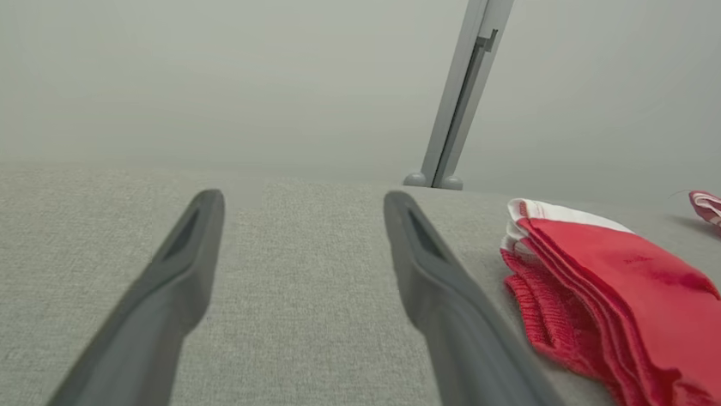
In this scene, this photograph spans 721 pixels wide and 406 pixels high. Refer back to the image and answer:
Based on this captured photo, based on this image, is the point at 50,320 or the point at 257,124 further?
the point at 257,124

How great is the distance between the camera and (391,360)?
0.255 meters

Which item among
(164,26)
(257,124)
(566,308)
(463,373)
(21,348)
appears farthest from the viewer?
(257,124)

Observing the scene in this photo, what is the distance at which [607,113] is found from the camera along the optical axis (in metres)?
0.767

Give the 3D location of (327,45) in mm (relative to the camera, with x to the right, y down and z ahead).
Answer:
(-52, -247, 644)

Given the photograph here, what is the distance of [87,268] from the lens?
0.273 meters

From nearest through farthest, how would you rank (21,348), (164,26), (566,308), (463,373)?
(463,373) < (21,348) < (566,308) < (164,26)

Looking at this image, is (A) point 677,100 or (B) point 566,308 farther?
(A) point 677,100

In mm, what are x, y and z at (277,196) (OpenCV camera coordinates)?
(-80, -7, 399)

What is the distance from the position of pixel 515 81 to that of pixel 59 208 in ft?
2.211

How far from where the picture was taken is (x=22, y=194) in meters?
0.339

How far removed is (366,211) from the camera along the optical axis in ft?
1.315

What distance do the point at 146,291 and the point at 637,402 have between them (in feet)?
0.851

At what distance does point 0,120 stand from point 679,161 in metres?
1.225

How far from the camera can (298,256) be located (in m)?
0.321

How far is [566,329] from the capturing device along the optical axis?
27.9 centimetres

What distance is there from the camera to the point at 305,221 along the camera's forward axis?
36.6 centimetres

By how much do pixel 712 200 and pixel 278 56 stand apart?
1.928 feet

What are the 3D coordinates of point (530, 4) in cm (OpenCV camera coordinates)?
(26.1, -30.6, 65.4)

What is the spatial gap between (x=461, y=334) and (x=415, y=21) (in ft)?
2.131

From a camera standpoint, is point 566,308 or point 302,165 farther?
point 302,165

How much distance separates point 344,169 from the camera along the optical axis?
30.02 inches

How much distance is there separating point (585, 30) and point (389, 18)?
1.041ft
